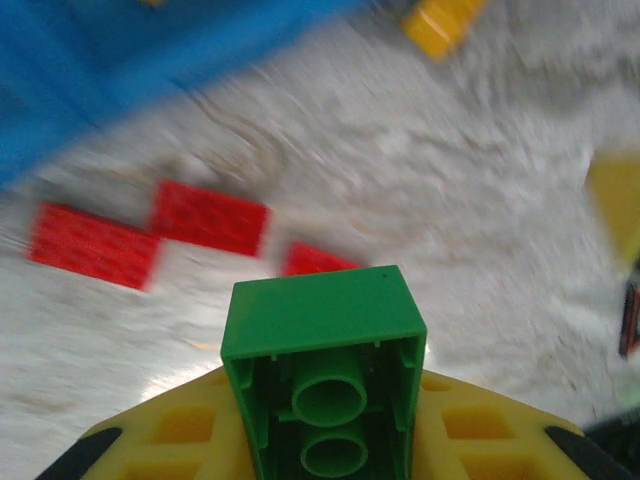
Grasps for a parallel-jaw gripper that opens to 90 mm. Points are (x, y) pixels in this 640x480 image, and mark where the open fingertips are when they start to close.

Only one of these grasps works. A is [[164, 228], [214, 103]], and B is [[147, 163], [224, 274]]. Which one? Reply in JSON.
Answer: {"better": "B", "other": "finger_hits_object"}

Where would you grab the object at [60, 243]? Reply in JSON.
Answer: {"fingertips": [[119, 290], [171, 167]]}

